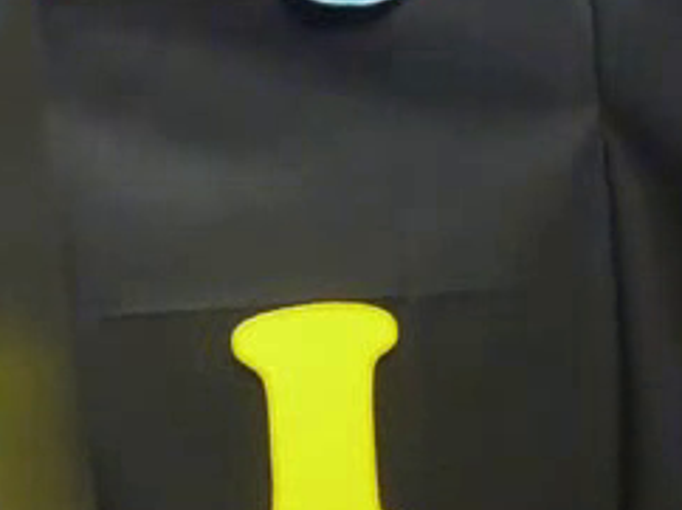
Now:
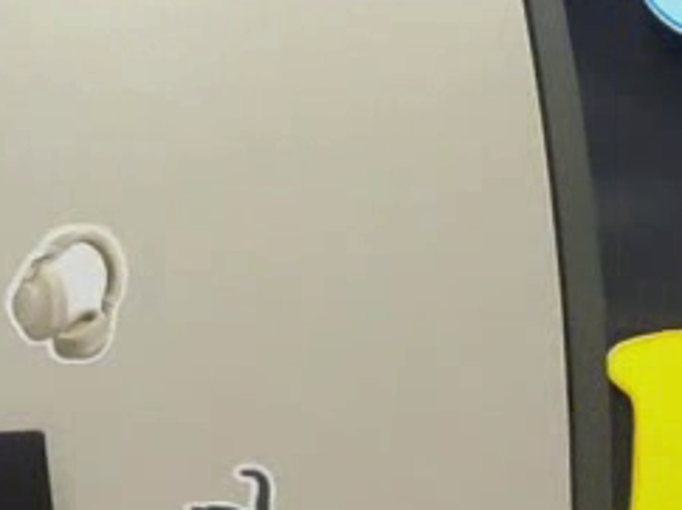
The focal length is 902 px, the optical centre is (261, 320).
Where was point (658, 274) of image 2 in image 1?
[285, 246]
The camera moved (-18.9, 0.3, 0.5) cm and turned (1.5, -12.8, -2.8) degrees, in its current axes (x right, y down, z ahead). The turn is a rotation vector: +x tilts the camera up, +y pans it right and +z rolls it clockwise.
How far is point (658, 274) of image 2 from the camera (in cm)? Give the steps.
In image 1: (285, 246)
Lens distortion: too large to triangulate
Estimated depth ≈ 90.2 cm
